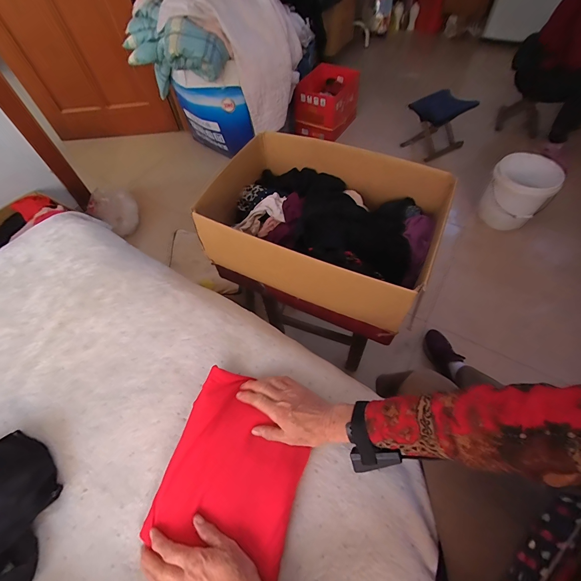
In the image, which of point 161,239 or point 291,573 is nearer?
point 291,573

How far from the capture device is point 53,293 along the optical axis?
61.3 cm

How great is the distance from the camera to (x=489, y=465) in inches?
13.06

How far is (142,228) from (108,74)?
3.042 ft

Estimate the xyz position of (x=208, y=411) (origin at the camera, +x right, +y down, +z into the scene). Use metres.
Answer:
(-0.129, 0.190, 0.484)

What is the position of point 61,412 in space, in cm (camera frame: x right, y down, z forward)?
(-37.2, 19.8, 50.0)

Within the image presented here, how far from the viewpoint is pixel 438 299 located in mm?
1519

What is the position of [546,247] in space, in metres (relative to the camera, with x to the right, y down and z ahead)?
(1.126, -0.191, 1.352)

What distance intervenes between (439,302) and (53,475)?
153.9 centimetres

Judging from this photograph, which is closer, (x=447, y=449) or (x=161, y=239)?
(x=447, y=449)

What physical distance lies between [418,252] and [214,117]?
1.319 metres

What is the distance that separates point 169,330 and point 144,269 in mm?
170

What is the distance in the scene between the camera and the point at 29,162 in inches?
49.01

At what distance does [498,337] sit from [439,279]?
383 millimetres

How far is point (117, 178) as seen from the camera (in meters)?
1.717

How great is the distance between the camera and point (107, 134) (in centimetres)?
187.4

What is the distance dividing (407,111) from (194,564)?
6.151ft

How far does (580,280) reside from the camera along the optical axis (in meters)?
1.250

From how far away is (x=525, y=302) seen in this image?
1.390 m

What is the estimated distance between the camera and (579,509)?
13.29 inches

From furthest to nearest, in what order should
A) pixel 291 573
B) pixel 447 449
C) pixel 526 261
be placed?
pixel 526 261 > pixel 291 573 > pixel 447 449

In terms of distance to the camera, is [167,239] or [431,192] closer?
[431,192]

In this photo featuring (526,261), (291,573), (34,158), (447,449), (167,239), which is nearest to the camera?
(447,449)
